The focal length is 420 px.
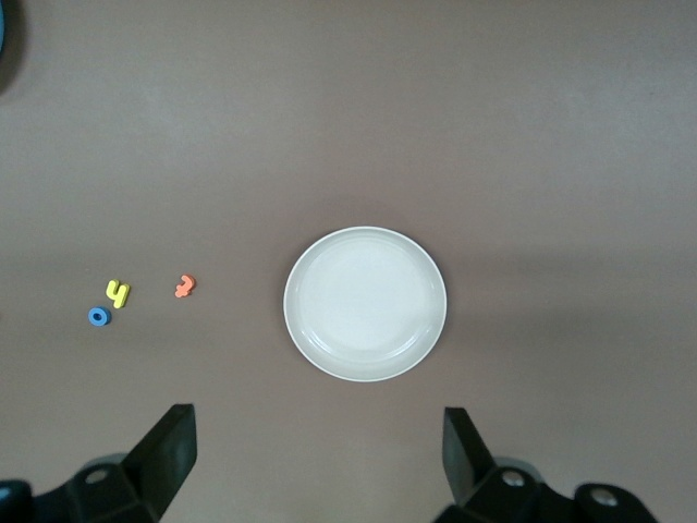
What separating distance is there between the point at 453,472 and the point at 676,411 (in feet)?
1.95

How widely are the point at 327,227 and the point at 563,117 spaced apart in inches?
11.98

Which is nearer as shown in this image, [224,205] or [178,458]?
[178,458]

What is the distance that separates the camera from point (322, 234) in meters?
0.52

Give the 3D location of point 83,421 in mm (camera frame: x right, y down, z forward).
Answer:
(-379, 224, 591)

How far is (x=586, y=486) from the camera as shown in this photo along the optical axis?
0.10 metres

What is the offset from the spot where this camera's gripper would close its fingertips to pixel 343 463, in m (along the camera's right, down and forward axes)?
(0.000, 0.222, 0.427)

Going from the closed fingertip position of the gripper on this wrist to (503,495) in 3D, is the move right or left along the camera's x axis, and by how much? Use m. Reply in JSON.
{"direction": "right", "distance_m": 0.047}

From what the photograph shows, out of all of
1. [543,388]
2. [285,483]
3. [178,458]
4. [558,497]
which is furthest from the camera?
[285,483]

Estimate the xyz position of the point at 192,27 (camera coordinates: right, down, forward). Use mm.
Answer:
(-182, -269, 477)

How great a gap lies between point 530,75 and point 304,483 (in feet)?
1.99

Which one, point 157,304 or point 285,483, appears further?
point 285,483

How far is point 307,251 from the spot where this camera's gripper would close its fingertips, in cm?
34.8

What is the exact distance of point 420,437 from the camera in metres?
0.58

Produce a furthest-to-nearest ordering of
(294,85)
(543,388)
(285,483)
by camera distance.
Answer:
(285,483) > (543,388) > (294,85)

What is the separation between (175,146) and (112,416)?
15.22 inches

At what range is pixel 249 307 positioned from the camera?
546 millimetres

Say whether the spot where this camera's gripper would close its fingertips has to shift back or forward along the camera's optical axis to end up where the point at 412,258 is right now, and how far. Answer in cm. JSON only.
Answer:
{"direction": "forward", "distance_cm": 35.1}

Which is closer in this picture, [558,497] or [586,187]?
[558,497]

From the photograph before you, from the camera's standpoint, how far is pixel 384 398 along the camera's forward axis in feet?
1.86

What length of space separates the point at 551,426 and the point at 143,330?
0.56 meters

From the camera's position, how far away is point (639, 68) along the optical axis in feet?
1.54

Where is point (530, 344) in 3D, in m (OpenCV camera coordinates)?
(0.232, 0.106, 0.543)

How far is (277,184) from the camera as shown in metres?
0.51

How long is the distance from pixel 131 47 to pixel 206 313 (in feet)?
1.08

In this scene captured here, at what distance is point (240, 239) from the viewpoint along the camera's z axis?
1.728 feet

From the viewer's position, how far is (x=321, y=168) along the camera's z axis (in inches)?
19.90
